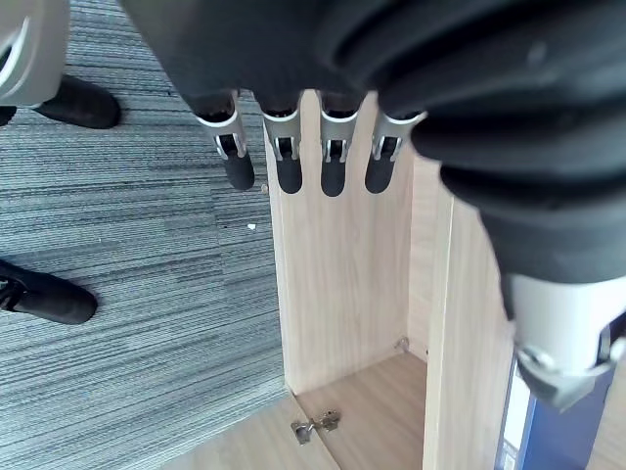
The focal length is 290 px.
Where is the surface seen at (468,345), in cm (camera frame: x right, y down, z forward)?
(14.4, 10.1, 29.5)

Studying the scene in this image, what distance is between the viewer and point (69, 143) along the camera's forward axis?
18.68 inches

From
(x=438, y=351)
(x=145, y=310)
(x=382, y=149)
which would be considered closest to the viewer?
(x=382, y=149)

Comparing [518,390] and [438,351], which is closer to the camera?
[438,351]

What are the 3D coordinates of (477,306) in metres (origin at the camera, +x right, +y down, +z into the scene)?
(0.149, 0.061, 0.287)

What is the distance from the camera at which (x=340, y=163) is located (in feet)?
0.498

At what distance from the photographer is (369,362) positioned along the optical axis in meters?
0.781

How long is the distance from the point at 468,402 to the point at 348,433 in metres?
0.361

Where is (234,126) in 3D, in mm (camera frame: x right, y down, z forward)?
(-33, -44, 111)

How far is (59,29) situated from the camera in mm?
246

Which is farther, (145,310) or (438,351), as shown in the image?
(145,310)

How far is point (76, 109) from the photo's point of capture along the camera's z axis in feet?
1.454

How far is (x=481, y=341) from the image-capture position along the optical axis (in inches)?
11.87

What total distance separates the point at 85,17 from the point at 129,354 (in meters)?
0.577

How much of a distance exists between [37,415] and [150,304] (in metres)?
0.262

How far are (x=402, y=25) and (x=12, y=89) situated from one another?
0.346 metres

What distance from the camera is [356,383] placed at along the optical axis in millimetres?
714

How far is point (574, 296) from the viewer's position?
0.154 ft

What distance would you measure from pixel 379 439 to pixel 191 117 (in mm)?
702

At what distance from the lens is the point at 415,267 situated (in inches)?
29.82

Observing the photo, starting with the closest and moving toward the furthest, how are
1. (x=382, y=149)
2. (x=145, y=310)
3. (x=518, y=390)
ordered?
(x=382, y=149) → (x=518, y=390) → (x=145, y=310)

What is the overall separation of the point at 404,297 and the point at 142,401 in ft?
2.113

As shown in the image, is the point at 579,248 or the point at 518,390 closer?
the point at 579,248
